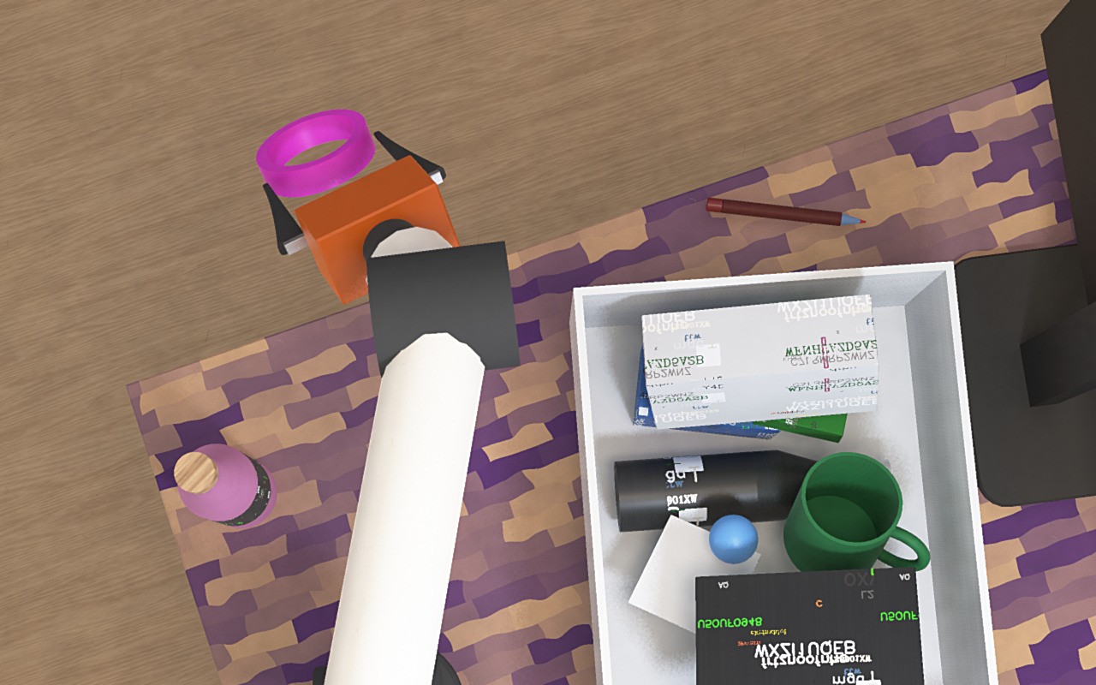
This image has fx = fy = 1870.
<question>how far away is the mug at (849, 515) from the spot at pixel (160, 72)
In feet, please.</question>
<answer>4.5ft</answer>
<question>what is distance of the box at (761, 362) to the camera
In feet, please.</question>
<answer>4.7ft</answer>
<question>How far are the bottle at (708, 488) and the box at (761, 362) from each other in feet?</question>
<answer>0.5ft</answer>
<question>What's the z-distance of the bottle at (708, 488) from the camera in feet?</question>
<answer>5.1ft</answer>
<question>How far is it from the spot at pixel (893, 296) over to the spot at pixel (734, 55) in feet?</question>
<answer>3.5ft</answer>
<question>Please determine whether the spot at pixel (797, 334) is closer to the camera than the spot at pixel (477, 27). (Y/N)</question>
<answer>Y</answer>
<question>Estimate the distance that separates the spot at pixel (797, 334) and the spot at pixel (477, 27). In feet, please.</question>
<answer>4.1ft</answer>
<question>Which is farther away in this picture, the spot at pixel (160, 72) or the mug at (849, 515)?</question>
<answer>The spot at pixel (160, 72)</answer>
